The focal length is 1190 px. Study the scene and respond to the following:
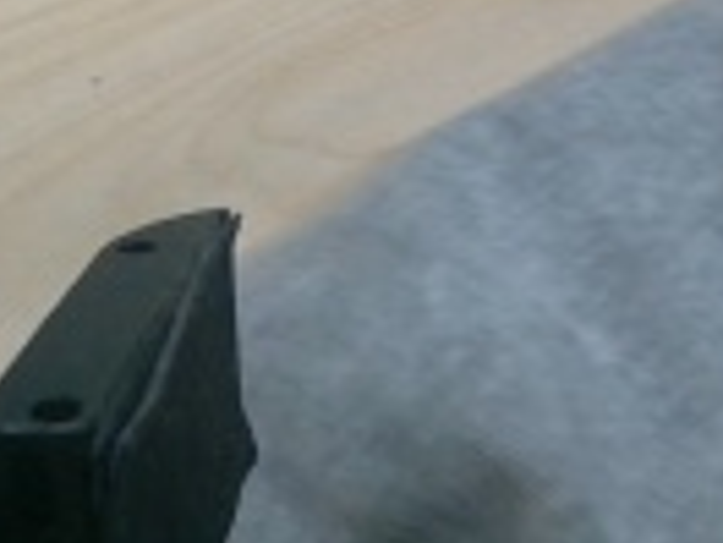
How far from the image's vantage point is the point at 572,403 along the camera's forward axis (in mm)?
143

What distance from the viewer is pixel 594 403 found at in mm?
146

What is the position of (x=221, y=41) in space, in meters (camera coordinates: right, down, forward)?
(-0.024, -0.041, 0.210)

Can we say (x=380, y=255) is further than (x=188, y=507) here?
Yes

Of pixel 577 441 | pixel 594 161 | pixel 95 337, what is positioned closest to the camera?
pixel 95 337

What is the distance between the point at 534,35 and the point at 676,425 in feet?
0.31

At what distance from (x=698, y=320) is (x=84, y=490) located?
0.11 meters

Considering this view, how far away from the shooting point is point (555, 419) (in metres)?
0.14

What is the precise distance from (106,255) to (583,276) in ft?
0.28

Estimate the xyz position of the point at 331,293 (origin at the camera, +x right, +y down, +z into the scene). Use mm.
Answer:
(-4, 3, 154)

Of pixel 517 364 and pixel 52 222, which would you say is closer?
pixel 517 364

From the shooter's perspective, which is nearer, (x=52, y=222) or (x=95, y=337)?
(x=95, y=337)

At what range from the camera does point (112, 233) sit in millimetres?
185

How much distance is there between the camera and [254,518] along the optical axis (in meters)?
0.14

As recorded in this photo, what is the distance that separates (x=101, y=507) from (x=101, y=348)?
12 millimetres

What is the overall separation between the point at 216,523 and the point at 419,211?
0.08m

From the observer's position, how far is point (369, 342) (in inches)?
5.79

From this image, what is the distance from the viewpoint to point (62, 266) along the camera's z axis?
181mm

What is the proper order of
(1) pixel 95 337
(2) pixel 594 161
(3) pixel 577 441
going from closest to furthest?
1. (1) pixel 95 337
2. (3) pixel 577 441
3. (2) pixel 594 161

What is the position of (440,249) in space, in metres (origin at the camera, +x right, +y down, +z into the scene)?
(0.011, -0.003, 0.159)

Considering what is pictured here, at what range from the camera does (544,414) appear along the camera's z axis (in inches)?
5.61

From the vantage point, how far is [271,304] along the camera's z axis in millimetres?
156
